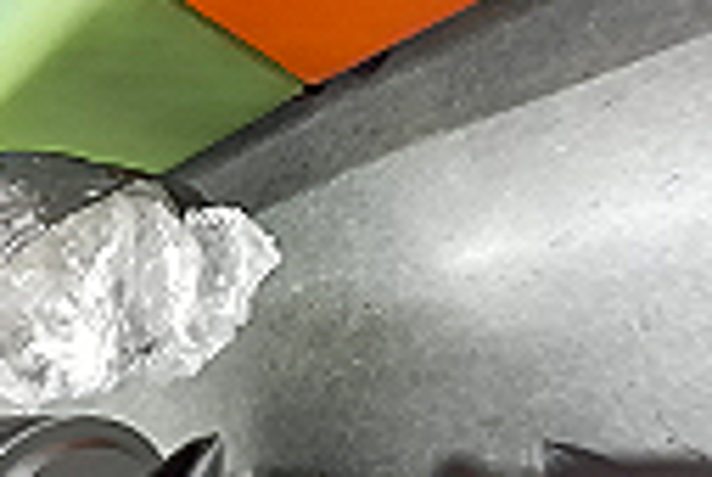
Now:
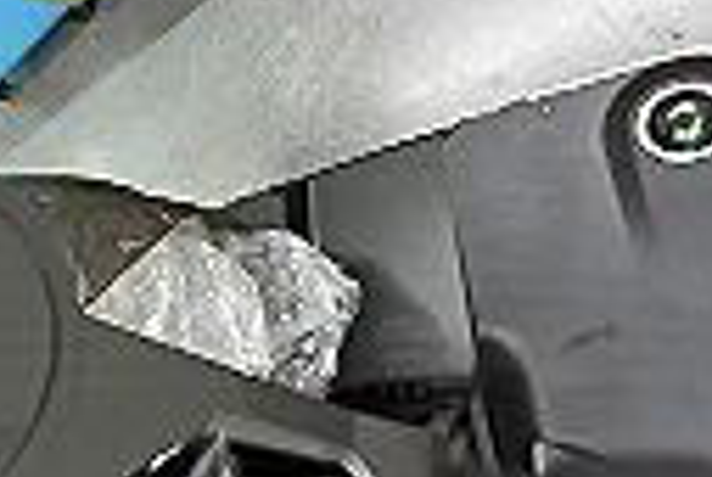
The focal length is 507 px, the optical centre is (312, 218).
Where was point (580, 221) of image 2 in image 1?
out of view
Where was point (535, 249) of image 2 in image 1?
out of view
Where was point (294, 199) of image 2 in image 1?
out of view
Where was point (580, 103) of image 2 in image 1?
out of view
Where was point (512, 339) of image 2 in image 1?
out of view
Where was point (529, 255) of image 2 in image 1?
out of view
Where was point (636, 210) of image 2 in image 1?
out of view
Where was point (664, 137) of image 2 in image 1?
out of view
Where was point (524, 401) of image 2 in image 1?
out of view
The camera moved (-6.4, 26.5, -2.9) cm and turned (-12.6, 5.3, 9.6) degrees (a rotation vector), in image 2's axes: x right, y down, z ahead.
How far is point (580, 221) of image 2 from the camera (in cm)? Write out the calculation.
In image 1: out of view, so can't triangulate
Depth ≈ 38.0 cm
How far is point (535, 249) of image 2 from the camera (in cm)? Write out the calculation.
In image 1: out of view, so can't triangulate
Depth ≈ 39.7 cm
